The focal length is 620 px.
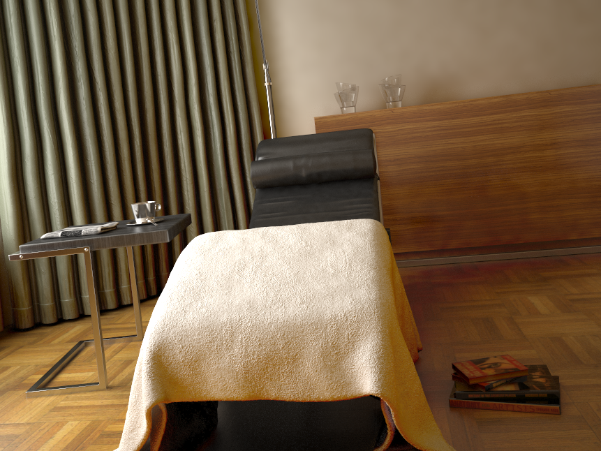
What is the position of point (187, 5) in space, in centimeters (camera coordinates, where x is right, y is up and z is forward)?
(-65, 126, 342)

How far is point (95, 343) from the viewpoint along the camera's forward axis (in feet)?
7.00

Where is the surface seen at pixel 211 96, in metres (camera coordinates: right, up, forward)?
(-0.52, 0.75, 3.54)

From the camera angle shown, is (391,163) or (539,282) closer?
(539,282)

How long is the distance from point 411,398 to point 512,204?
2179 millimetres

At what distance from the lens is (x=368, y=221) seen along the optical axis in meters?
1.86

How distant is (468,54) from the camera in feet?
12.2

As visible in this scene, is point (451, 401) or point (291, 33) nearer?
point (451, 401)

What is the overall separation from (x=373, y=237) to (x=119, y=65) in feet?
6.80

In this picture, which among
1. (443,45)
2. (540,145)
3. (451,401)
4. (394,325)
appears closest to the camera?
(394,325)

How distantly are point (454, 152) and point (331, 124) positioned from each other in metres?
0.70

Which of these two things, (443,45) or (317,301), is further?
(443,45)

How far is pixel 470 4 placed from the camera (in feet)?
12.1

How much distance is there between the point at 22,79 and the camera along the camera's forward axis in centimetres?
289

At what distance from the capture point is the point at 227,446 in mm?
1671

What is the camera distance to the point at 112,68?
10.4 feet

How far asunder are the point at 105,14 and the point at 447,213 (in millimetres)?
2144

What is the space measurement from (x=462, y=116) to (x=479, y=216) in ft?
1.83

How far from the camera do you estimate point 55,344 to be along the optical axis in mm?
2749

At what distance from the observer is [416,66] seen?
3776 millimetres

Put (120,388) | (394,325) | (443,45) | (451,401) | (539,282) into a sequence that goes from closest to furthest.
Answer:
(394,325), (451,401), (120,388), (539,282), (443,45)

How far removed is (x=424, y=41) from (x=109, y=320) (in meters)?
2.44

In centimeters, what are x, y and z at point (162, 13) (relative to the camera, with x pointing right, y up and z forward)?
(-79, 120, 339)
